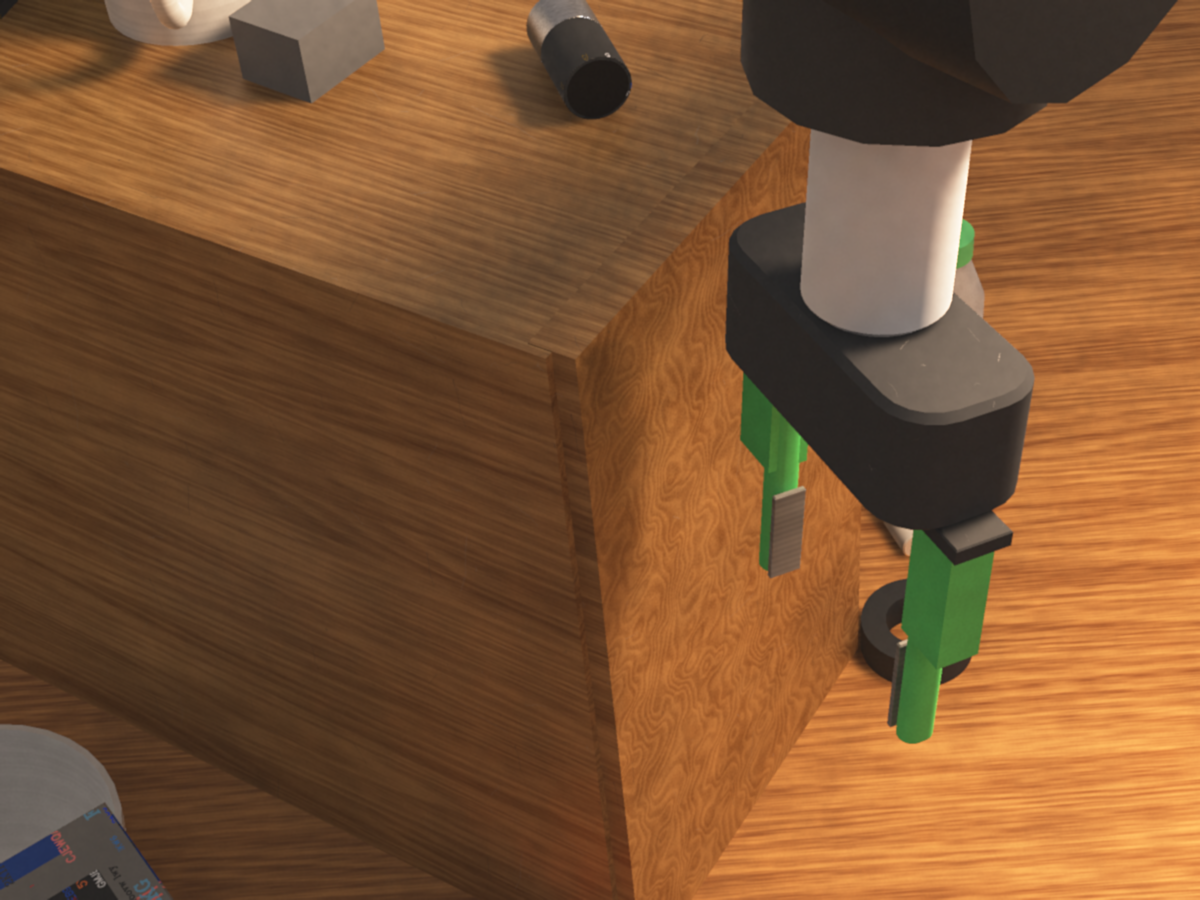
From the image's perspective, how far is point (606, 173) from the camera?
68.6cm

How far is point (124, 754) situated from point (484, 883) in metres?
0.211

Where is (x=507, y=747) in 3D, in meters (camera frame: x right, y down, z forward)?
(-0.037, 0.121, 0.787)

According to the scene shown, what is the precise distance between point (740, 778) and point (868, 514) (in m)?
0.216

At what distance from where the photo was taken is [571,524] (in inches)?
26.37

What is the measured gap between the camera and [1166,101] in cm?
131.2

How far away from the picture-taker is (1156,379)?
3.650 ft

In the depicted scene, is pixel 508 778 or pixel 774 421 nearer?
pixel 774 421

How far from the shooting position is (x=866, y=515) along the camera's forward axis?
3.449 ft

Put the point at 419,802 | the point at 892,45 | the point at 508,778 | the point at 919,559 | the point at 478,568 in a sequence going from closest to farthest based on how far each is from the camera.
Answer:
the point at 892,45 → the point at 919,559 → the point at 478,568 → the point at 508,778 → the point at 419,802

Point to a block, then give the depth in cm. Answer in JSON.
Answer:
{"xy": [305, 43], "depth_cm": 71.8}

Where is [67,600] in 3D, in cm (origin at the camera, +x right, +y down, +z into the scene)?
(-25.5, 7.2, 92.9)

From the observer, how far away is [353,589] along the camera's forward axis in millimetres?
774

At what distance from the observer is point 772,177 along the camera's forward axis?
2.300ft

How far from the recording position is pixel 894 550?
103.1cm

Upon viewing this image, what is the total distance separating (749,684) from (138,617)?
28.4 centimetres

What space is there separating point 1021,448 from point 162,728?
553 millimetres

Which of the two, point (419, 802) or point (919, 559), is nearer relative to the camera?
point (919, 559)
